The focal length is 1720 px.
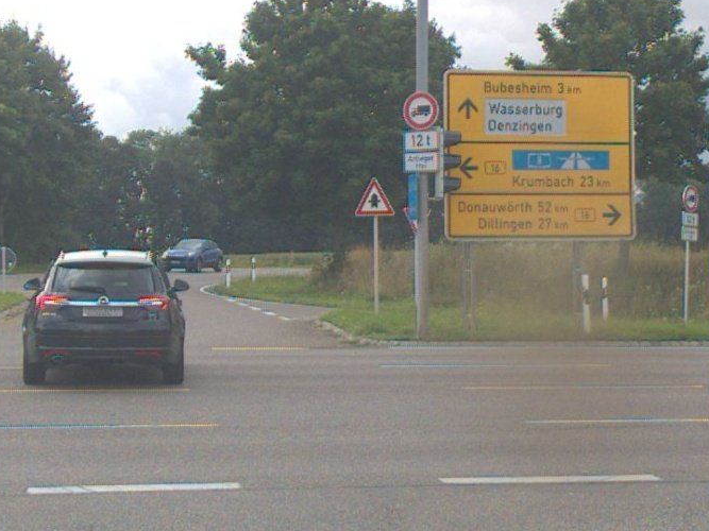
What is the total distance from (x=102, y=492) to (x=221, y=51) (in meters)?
50.8

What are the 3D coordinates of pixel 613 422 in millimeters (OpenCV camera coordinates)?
(2376, 1370, 15708)

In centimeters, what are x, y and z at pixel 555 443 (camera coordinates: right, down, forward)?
(163, 138, 1397)

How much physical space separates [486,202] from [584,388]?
10.9 meters

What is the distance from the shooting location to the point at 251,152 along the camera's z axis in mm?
59494

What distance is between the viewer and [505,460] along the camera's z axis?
13.0 meters

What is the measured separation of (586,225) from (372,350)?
6.64m

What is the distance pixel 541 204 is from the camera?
29960mm

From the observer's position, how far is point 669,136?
152 ft

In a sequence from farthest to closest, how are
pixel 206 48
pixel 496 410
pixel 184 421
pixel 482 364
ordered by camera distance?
pixel 206 48 > pixel 482 364 > pixel 496 410 > pixel 184 421

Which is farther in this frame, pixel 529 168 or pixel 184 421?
pixel 529 168

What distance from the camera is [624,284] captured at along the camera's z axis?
4674 centimetres

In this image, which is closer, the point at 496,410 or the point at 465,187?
the point at 496,410

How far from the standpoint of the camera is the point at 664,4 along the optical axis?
46.4 metres

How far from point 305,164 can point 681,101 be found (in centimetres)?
1669

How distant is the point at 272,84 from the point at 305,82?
1134mm

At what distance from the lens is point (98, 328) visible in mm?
18288

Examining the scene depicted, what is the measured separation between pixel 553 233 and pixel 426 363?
8.17 meters

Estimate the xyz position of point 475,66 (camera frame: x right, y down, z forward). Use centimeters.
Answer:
(211, -330, 2984)

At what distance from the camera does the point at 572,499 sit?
11.0 meters

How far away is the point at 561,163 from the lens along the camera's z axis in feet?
98.8

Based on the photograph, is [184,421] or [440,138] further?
[440,138]

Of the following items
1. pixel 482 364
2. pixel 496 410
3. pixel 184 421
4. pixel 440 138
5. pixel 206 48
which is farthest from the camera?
pixel 206 48
